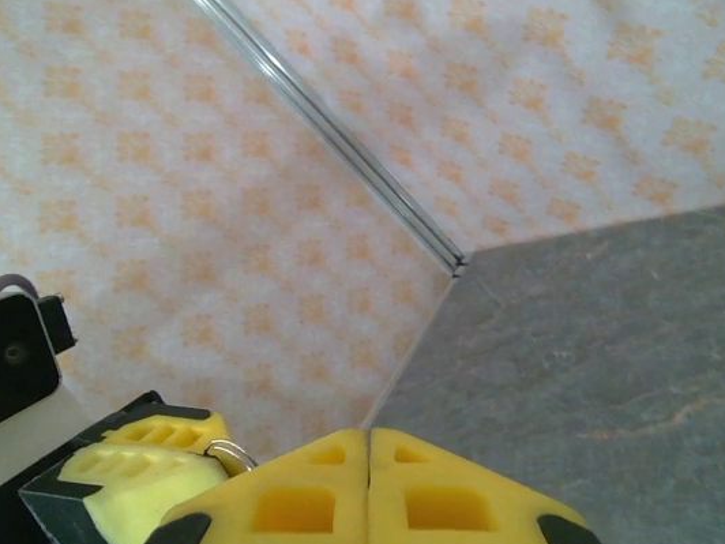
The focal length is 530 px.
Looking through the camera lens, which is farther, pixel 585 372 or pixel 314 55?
pixel 314 55

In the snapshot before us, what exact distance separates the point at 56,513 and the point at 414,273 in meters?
0.867

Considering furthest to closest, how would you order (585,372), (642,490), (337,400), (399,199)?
1. (399,199)
2. (337,400)
3. (585,372)
4. (642,490)

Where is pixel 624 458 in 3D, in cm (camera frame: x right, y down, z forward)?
(23.8, 16.9, 48.1)

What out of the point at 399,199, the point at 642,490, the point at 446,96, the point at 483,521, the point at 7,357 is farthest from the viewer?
the point at 399,199

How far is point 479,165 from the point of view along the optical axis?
808mm

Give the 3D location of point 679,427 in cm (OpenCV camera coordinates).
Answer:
(27.9, 13.7, 46.4)

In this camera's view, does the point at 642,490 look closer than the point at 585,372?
Yes

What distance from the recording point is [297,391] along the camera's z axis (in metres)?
0.871

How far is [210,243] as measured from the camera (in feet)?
2.687

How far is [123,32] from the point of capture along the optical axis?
77.8 cm

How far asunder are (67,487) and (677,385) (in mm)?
508

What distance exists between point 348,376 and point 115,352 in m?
0.369

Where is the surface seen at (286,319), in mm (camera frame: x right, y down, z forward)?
(-122, 77, 871)

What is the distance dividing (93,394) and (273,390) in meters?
0.255

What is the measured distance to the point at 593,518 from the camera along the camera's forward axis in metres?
0.465

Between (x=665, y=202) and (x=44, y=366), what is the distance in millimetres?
691

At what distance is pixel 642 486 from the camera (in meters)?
0.454

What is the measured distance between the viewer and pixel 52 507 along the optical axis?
161 mm

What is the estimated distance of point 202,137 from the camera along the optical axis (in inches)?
32.50

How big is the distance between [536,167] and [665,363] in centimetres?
33.0

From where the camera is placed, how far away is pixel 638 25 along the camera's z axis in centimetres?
51.3

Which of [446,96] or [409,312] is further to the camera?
[409,312]
